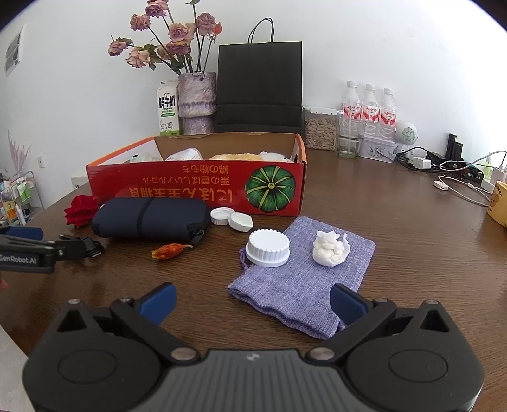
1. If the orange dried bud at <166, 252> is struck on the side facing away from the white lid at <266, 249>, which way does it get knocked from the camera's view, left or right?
right
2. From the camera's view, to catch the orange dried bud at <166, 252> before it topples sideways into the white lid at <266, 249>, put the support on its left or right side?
right
